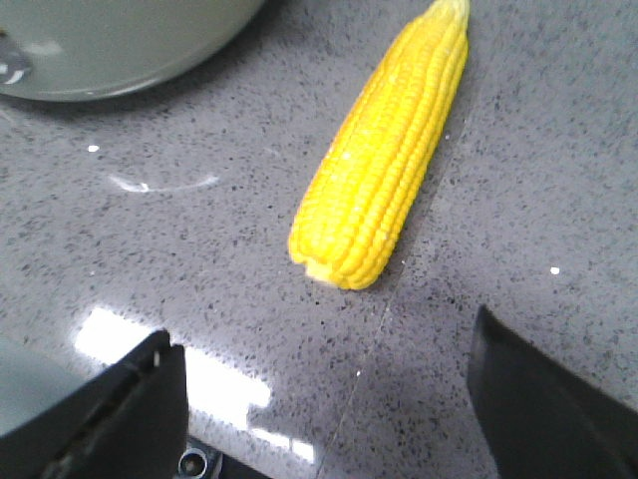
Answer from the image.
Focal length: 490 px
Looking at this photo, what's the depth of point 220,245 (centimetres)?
27.0 cm
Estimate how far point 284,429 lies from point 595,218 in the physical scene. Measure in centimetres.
19.8 cm
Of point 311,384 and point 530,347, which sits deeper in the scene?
point 311,384
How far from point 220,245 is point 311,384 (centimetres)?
8.8 cm
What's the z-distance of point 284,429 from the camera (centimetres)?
24.4 cm
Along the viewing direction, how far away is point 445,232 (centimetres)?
26.8 cm
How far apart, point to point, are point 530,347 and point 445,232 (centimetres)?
17.4 cm
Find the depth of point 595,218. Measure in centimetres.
26.7 cm
